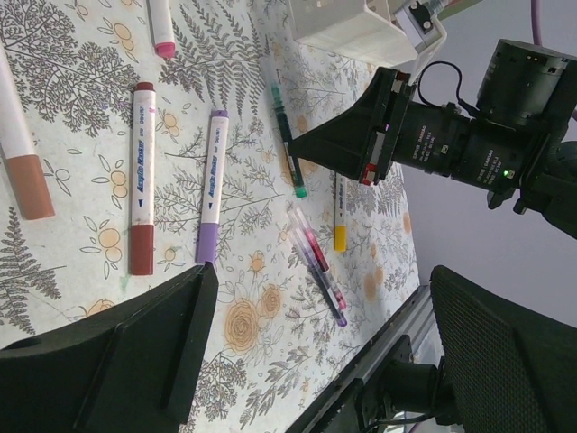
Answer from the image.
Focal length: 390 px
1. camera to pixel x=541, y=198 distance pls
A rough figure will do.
about 289 millimetres
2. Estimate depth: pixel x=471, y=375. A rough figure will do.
about 100 millimetres
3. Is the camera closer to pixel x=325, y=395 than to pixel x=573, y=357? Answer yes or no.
no
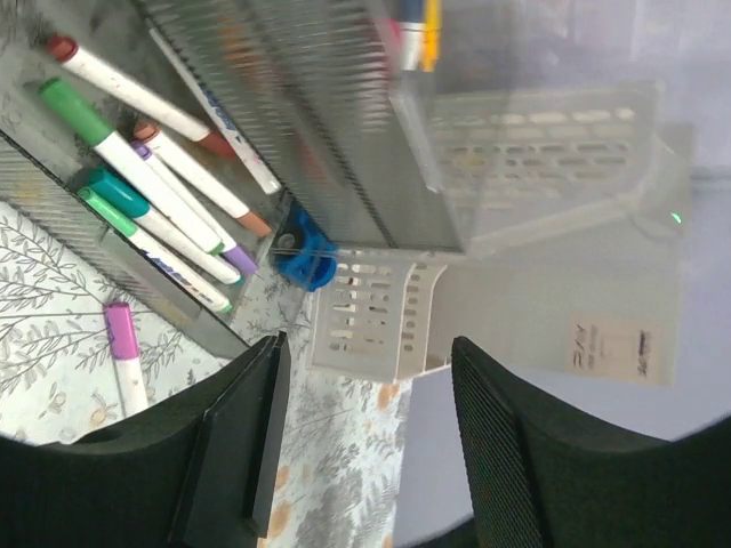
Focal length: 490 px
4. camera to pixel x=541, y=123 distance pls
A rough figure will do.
about 395 millimetres
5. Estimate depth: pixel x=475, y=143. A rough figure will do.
about 389 millimetres
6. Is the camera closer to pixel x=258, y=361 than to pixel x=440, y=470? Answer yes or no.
yes
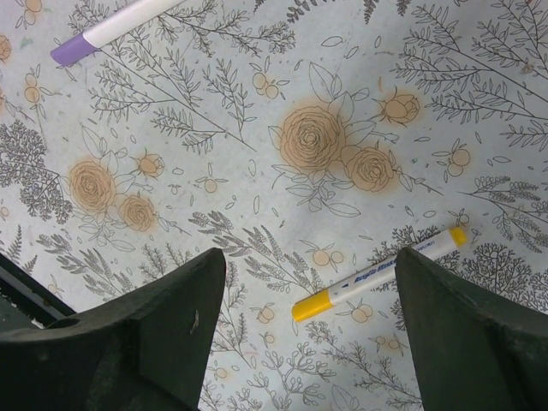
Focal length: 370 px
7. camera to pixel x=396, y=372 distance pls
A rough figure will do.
about 247 millimetres
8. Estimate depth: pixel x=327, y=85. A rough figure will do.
about 219 millimetres
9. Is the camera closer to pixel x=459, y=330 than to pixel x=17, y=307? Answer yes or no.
yes
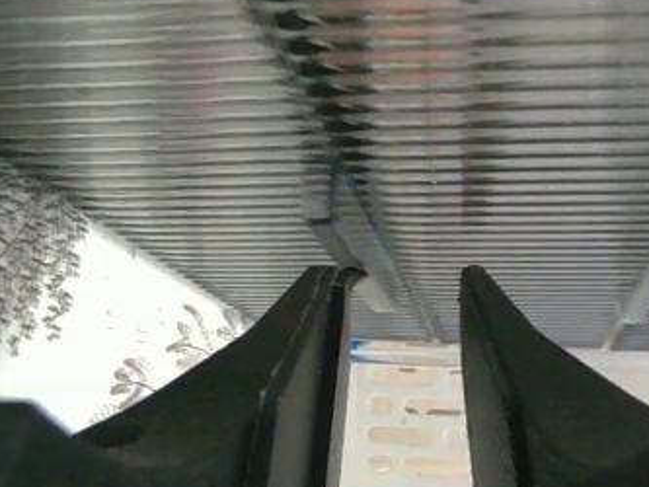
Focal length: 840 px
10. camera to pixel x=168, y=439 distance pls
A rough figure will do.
about 73 millimetres
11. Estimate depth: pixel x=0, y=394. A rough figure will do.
about 141 millimetres
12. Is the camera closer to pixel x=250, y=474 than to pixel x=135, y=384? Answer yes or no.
yes
